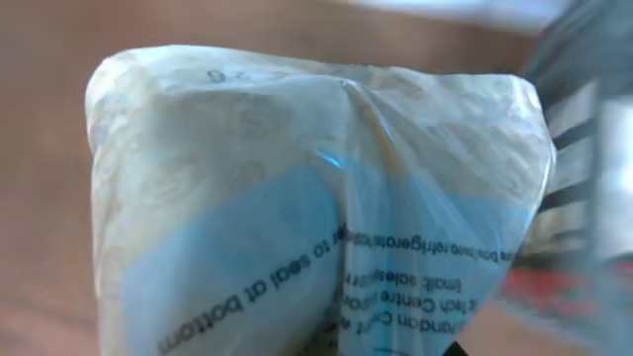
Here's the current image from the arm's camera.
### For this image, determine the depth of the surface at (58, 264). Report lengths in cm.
40.1 cm

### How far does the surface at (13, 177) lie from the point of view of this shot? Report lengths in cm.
43.2 cm

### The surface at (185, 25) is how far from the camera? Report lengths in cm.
48.8 cm

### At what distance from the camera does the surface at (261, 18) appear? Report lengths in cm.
48.8 cm

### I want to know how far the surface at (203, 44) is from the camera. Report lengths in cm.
47.7 cm

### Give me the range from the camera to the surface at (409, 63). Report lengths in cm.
46.2 cm

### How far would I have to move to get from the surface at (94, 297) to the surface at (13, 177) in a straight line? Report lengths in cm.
20.7 cm

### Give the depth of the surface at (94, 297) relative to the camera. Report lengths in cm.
39.0 cm

